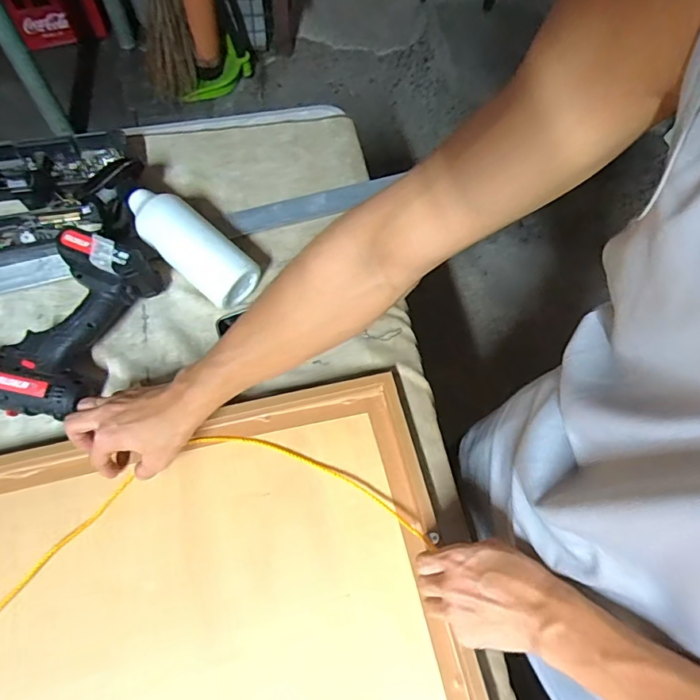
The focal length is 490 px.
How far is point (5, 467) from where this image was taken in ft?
1.651

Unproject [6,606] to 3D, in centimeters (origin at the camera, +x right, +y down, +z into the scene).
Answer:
(-31.7, 23.7, 45.5)

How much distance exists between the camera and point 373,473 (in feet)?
1.702

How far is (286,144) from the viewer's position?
0.724m

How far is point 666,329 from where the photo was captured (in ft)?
0.797

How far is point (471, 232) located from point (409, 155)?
168.6 cm

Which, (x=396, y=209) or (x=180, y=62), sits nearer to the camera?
(x=396, y=209)

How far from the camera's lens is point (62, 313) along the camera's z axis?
0.611m

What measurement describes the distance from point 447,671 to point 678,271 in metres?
0.409

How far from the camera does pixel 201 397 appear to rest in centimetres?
43.0

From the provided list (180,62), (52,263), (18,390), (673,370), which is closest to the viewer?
(673,370)

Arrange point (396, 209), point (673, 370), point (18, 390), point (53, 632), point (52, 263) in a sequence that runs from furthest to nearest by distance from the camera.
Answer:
point (52, 263) > point (18, 390) > point (53, 632) > point (396, 209) > point (673, 370)

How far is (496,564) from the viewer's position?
0.391m

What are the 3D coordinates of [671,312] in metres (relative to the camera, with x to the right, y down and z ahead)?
(0.151, -0.018, 0.232)

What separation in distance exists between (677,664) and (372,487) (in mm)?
280

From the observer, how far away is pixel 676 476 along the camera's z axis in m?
0.249

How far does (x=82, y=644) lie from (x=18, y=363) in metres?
0.290

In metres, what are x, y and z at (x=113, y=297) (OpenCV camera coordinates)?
(-0.269, -0.060, 0.558)

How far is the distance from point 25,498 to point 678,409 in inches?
22.44

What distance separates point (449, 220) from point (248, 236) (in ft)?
1.406

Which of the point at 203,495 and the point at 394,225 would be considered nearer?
the point at 394,225

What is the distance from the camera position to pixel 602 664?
319 millimetres

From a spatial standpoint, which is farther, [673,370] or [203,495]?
[203,495]
